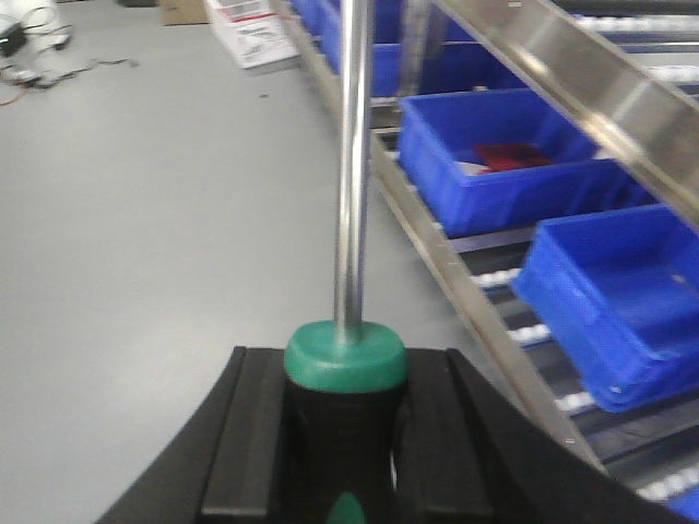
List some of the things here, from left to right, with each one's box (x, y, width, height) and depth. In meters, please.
1. white box: [205, 0, 93, 69], 2.372 m
2. blue plastic bin: [320, 0, 204, 97], 1.683 m
3. blue plastic bin: [399, 90, 237, 148], 1.387 m
4. red object: [474, 143, 79, 29], 1.444 m
5. blue plastic bin: [514, 204, 185, 208], 1.145 m

